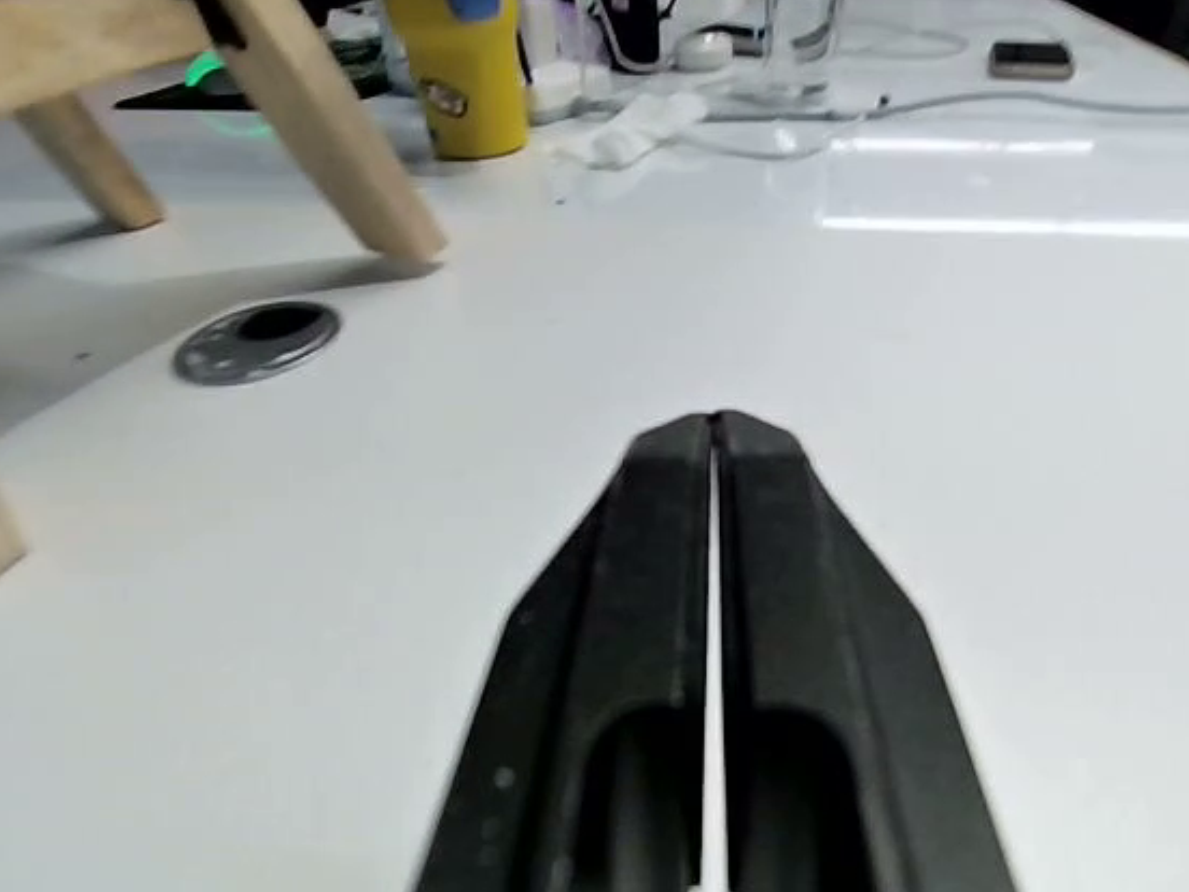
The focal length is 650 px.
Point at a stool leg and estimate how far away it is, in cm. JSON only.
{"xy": [61, 126], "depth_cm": 31.4}
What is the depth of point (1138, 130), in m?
0.468
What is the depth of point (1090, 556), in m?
0.170
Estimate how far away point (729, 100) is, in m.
0.552
